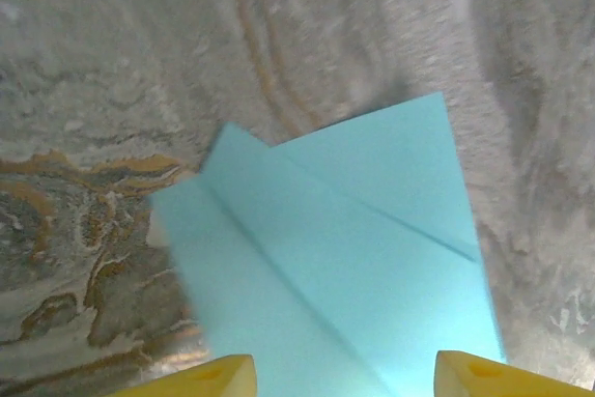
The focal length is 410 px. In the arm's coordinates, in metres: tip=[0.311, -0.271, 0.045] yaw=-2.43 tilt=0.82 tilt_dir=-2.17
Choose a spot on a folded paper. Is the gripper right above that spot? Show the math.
Folded paper: pixel (342, 273)
Going straight down, the gripper lands at: (259, 324)
Error right in the picture: about 0.032 m
Error up in the picture: about 0.007 m
Picture right, in the arm's axes = (cos(yaw), sin(yaw)) = (cos(-2.43), sin(-2.43)) = (-0.757, -0.653)
Picture up, in the arm's axes = (-sin(yaw), cos(yaw)) = (0.653, -0.757)
Move = error right * picture right + error up * picture up = 0.032 * (-0.757, -0.653) + 0.007 * (0.653, -0.757) = (-0.020, -0.026) m
Target = tip + move = (0.311, -0.271) + (-0.020, -0.026) = (0.291, -0.297) m
Distance to move = sqrt((-0.020)^2 + (-0.026)^2) = 0.033 m
Lined up (within 0.02 m)? 0.033 >= 0.02, so no
